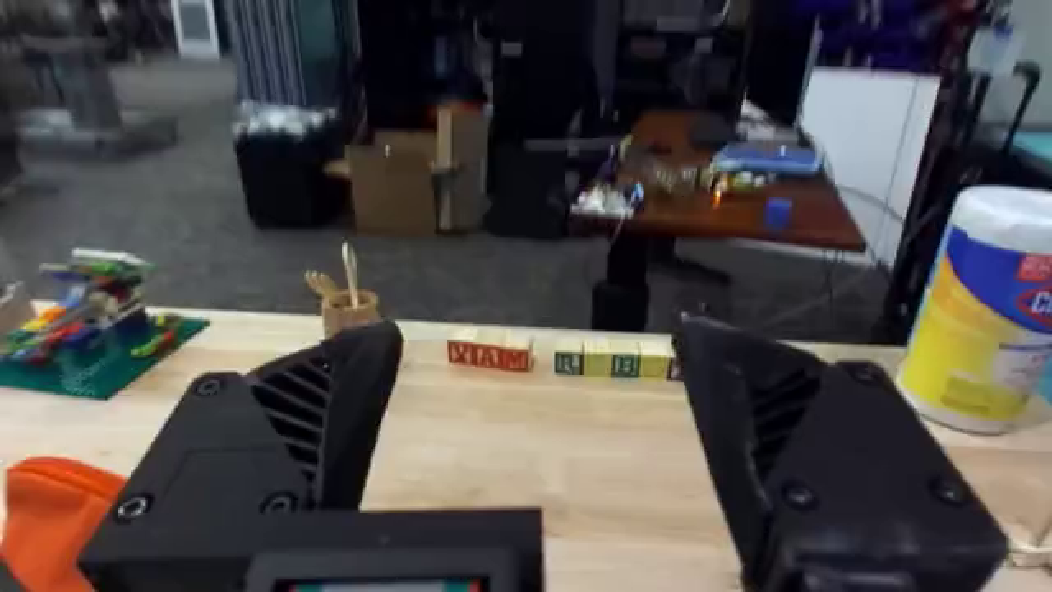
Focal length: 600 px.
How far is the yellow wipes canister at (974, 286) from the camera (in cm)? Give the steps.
True size: about 22.9 cm
Endpoints: (974, 186), (974, 433)
Size in the image = 433 - 186 = 247 px
Distance from the camera = focal length * true size / size in the image = 600 * 22.9 / 247 = 55.6 cm
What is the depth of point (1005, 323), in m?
0.51
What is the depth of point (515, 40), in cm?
334.5
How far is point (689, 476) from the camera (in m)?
0.51
